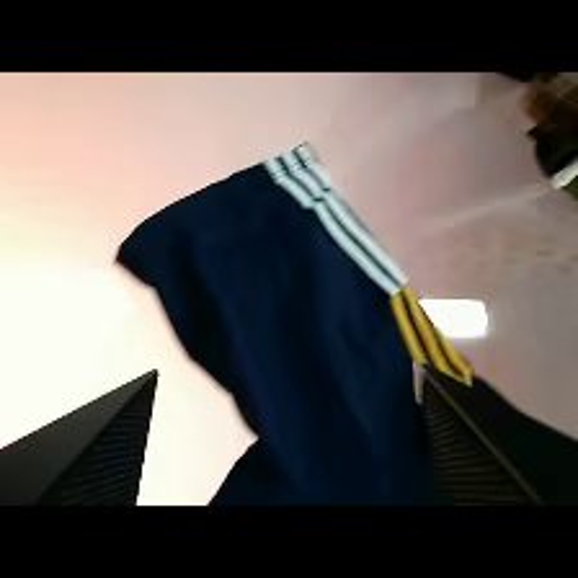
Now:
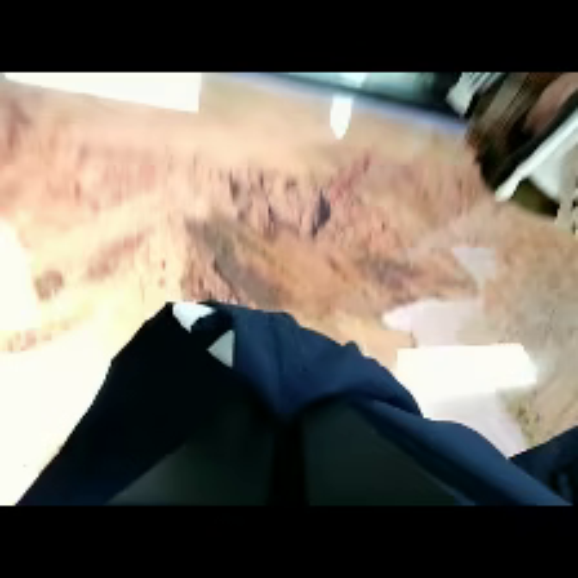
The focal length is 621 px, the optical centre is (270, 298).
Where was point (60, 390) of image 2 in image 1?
out of view
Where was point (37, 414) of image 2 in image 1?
out of view
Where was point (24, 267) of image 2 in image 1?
out of view
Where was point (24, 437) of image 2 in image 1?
out of view
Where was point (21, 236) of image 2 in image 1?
out of view
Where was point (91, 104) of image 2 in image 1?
out of view
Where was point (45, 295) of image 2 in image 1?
out of view
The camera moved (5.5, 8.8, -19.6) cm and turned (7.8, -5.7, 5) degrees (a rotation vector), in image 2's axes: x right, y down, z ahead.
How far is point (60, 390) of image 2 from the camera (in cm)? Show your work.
Same point in image 1: out of view, so can't triangulate
Depth ≈ 56.3 cm
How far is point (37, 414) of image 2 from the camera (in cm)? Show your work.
Same point in image 1: out of view, so can't triangulate
Depth ≈ 54.5 cm
